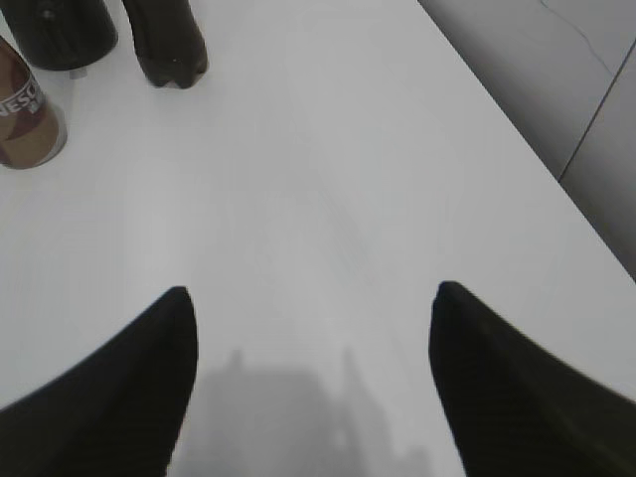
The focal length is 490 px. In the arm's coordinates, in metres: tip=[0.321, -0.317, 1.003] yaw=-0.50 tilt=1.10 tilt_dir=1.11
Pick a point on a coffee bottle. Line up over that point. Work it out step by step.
Coffee bottle: at (25, 110)
Spot straight below the gripper: (339, 468)
Gap right in the picture ≈ -0.195 m
Gap up in the picture ≈ 0.209 m
Picture right, in the arm's axes = (cos(yaw), sin(yaw)) = (cos(-0.50), sin(-0.50)) = (0.878, -0.479)
Picture up, in the arm's axes = (-sin(yaw), cos(yaw)) = (0.479, 0.878)
Move = gap right × picture right + gap up × picture up = -0.195 × (0.878, -0.479) + 0.209 × (0.479, 0.878) = (-0.071, 0.277) m
Target = tip + move = (0.321, -0.317) + (-0.071, 0.277) = (0.250, -0.040) m
Length of the move = √((-0.071)² + 0.277²) = 0.286 m
Lined up before moving (within 0.02 m)? 0.286 ≥ 0.02, so no
